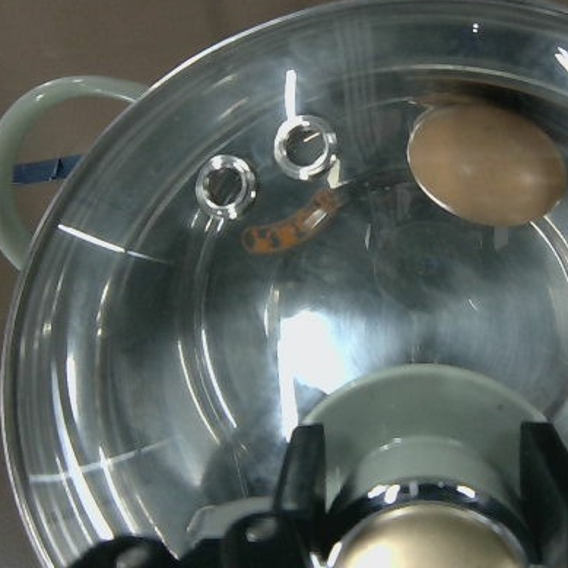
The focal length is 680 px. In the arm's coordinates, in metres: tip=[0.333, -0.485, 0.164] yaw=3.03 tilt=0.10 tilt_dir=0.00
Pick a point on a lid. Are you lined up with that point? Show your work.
Lid: at (324, 209)
Going straight down, the gripper lands at: (420, 462)
Offset right in the picture ≈ -0.041 m
Offset up in the picture ≈ 0.048 m
Picture right, in the arm's axes = (cos(yaw), sin(yaw)) = (cos(3.03), sin(3.03)) = (-0.994, 0.111)
Picture up, in the arm's axes = (-sin(yaw), cos(yaw)) = (-0.111, -0.994)
Move = offset right × picture right + offset up × picture up = -0.041 × (-0.994, 0.111) + 0.048 × (-0.111, -0.994) = (0.035, -0.052) m
New position = tip + move = (0.333, -0.485) + (0.035, -0.052) = (0.368, -0.537) m
Distance to move = √(0.035² + (-0.052)²) = 0.063 m
Lined up (within 0.02 m)? 0.063 ≥ 0.02, so no
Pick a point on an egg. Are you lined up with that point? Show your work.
Egg: at (479, 158)
Going straight down, the gripper lands at: (420, 462)
Offset right in the picture ≈ 0.019 m
Offset up in the picture ≈ 0.067 m
Picture right, in the arm's axes = (cos(yaw), sin(yaw)) = (cos(3.03), sin(3.03)) = (-0.994, 0.111)
Picture up, in the arm's axes = (-sin(yaw), cos(yaw)) = (-0.111, -0.994)
Move = offset right × picture right + offset up × picture up = 0.019 × (-0.994, 0.111) + 0.067 × (-0.111, -0.994) = (-0.026, -0.064) m
New position = tip + move = (0.333, -0.485) + (-0.026, -0.064) = (0.307, -0.549) m
Distance to move = √((-0.026)² + (-0.064)²) = 0.069 m
Lined up (within 0.02 m)? 0.069 ≥ 0.02, so no
